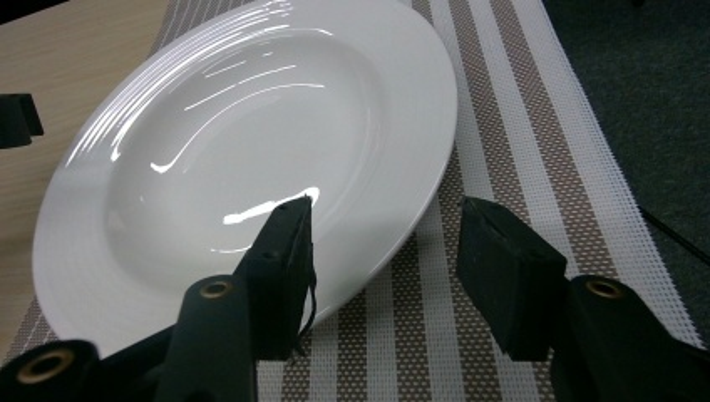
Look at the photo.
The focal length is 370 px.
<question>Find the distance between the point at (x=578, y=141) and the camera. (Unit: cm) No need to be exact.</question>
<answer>16cm</answer>
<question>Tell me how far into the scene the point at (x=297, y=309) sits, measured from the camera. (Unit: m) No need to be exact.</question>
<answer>0.08m</answer>
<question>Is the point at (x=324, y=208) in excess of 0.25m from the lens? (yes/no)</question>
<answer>no</answer>
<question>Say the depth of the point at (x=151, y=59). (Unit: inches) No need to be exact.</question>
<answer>9in</answer>
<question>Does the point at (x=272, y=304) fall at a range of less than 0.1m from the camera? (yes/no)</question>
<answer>yes</answer>
